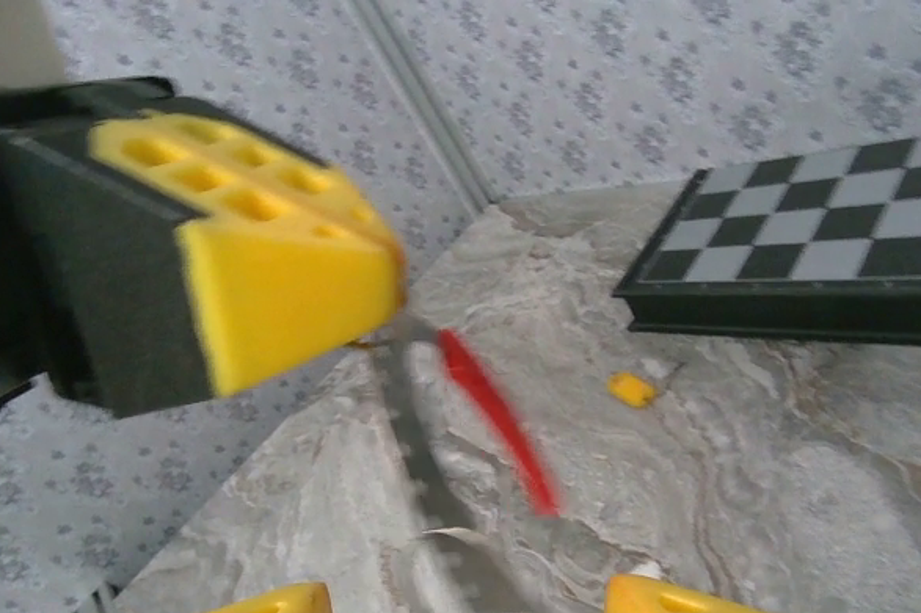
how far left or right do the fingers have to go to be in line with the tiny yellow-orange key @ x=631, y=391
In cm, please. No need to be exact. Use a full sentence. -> The sideways correction needed to align the end effector with the tiny yellow-orange key @ x=631, y=391 is 13 centimeters to the right.
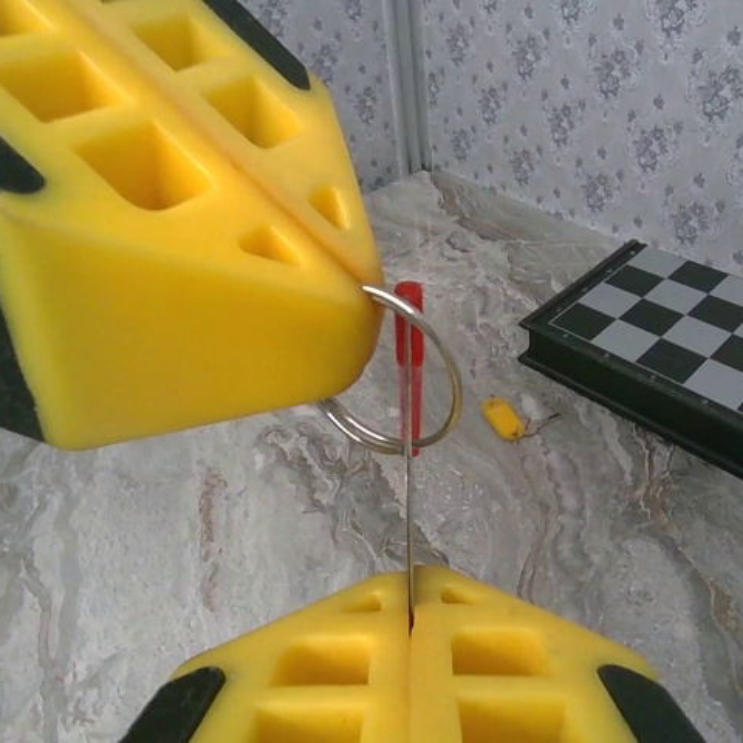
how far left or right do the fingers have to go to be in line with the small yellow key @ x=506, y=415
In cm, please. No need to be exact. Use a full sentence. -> The sideways correction needed to align the end effector with the small yellow key @ x=506, y=415 is 8 centimeters to the right.
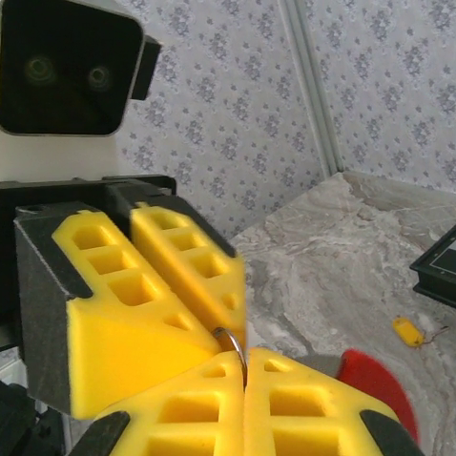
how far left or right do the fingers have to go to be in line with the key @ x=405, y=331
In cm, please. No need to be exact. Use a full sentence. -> The sideways correction needed to align the end effector with the key @ x=405, y=331 is 20 centimeters to the right.
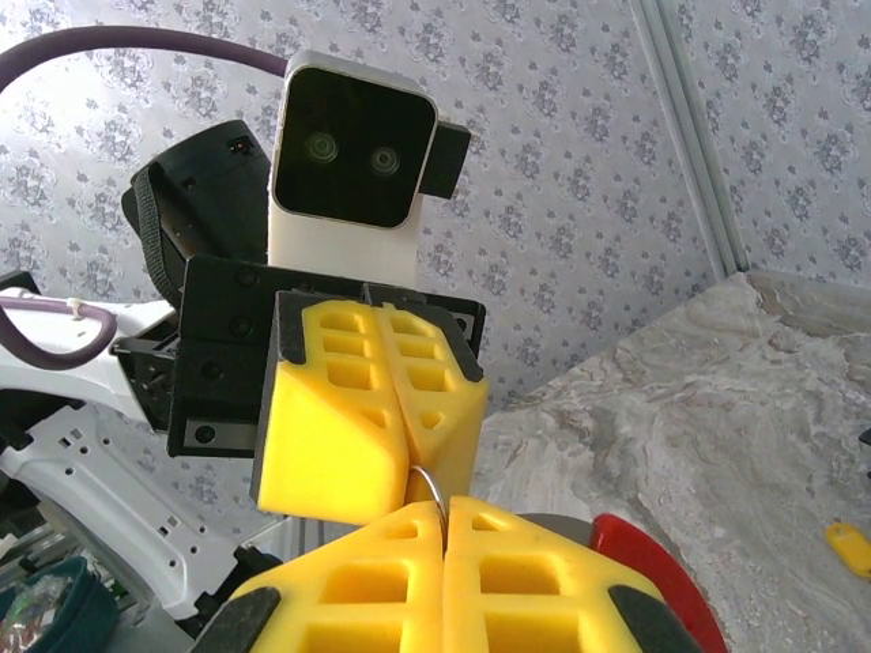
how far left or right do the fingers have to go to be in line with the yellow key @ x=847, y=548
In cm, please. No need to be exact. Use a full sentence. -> The sideways correction needed to align the end effector with the yellow key @ x=847, y=548 is 30 centimeters to the right.
